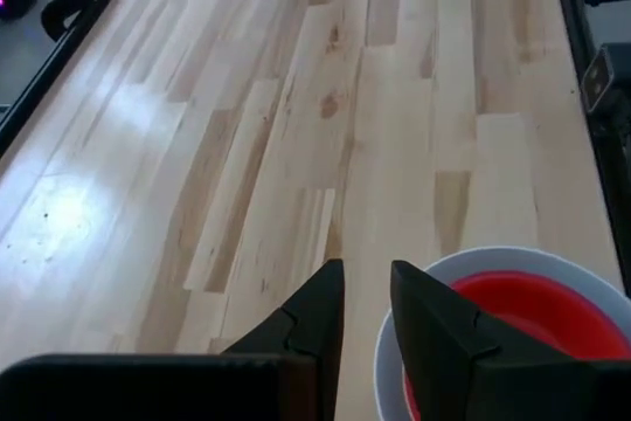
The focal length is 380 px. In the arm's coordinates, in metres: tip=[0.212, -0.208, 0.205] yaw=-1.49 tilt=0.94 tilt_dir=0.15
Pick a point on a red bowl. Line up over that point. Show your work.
Red bowl: at (538, 310)
Going straight down, the gripper lands at: (372, 378)
Error right in the image ≈ 0.106 m
Error up in the image ≈ 0.036 m
Image right, in the arm's axes = (cos(yaw), sin(yaw)) = (cos(-1.49), sin(-1.49)) = (0.081, -0.997)
Image up, in the arm's axes = (-sin(yaw), cos(yaw)) = (0.997, 0.081)
Move = error right × image right + error up × image up = 0.106 × (0.081, -0.997) + 0.036 × (0.997, 0.081) = (0.044, -0.103) m
New position = tip + move = (0.212, -0.208) + (0.044, -0.103) = (0.256, -0.311) m
Length of the move = √(0.044² + (-0.103)²) = 0.112 m
Lined up before moving (within 0.02 m)? 0.112 ≥ 0.02, so no
